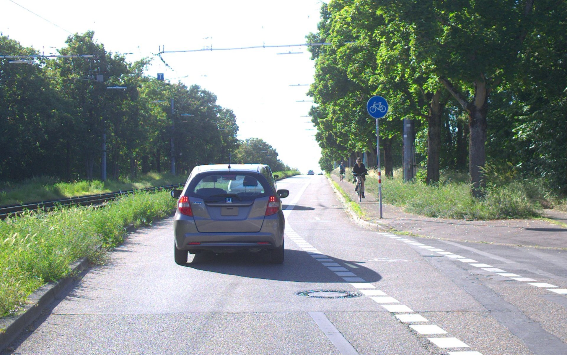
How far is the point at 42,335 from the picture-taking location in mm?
8934

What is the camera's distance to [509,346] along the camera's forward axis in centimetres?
846

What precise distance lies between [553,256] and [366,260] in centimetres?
333

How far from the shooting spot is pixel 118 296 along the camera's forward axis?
11437mm

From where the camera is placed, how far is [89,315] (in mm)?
10171

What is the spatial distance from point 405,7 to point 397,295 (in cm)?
1387

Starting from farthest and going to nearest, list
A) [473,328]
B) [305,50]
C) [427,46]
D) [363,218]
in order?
[305,50], [363,218], [427,46], [473,328]

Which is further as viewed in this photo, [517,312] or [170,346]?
[517,312]

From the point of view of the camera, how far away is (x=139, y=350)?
8.14 meters

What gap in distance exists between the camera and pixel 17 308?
928 cm

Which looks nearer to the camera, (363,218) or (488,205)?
(488,205)

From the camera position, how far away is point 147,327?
9.32 meters

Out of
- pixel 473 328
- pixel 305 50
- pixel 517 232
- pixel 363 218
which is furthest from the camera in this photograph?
pixel 305 50

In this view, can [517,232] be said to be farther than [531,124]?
No

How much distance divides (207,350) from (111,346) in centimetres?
86

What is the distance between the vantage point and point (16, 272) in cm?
1133

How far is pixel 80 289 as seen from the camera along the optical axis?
12133mm

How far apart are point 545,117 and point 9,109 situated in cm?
5123

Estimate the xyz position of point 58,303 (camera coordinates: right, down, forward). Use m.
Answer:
(-2.39, 1.37, 10.83)

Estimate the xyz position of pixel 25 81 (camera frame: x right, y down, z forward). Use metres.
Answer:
(-19.62, -7.04, 77.61)

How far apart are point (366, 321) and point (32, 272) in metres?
4.10

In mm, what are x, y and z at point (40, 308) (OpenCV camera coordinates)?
(-2324, 1287, 9760)

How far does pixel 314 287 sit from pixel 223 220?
2.42m
